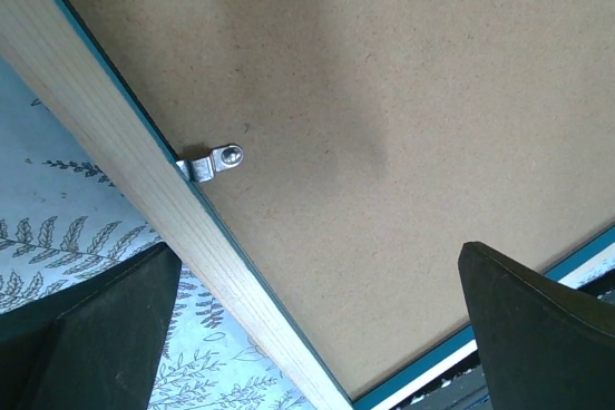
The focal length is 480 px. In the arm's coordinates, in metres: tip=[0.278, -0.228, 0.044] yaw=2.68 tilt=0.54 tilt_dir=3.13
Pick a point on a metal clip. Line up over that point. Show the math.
Metal clip: at (224, 158)
Spot straight below the gripper: (290, 204)
Offset right in the picture ≈ -0.020 m
Offset up in the picture ≈ 0.025 m
Picture right, in the arm's axes = (cos(yaw), sin(yaw)) = (cos(2.68), sin(2.68)) = (-0.895, 0.445)
Picture up, in the arm's axes = (-sin(yaw), cos(yaw)) = (-0.445, -0.895)
Move = offset right × picture right + offset up × picture up = -0.020 × (-0.895, 0.445) + 0.025 × (-0.445, -0.895) = (0.007, -0.031) m
Target = tip + move = (0.278, -0.228) + (0.007, -0.031) = (0.285, -0.259) m
Distance to move = √(0.007² + (-0.031)²) = 0.032 m
Lined up before the move (within 0.02 m)? 0.032 ≥ 0.02, so no
